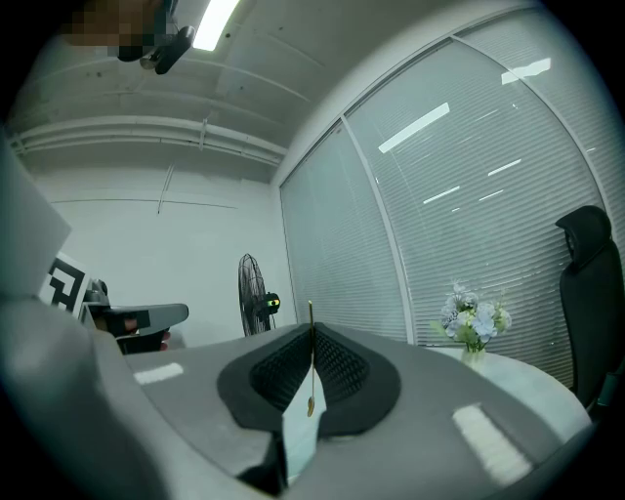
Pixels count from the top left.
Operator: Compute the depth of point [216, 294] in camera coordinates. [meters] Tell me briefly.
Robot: Roughly 1.26 meters from the viewpoint.
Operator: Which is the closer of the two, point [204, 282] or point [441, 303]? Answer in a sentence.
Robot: Point [441, 303] is nearer the lens.
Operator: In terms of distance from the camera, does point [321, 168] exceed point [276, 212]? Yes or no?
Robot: no
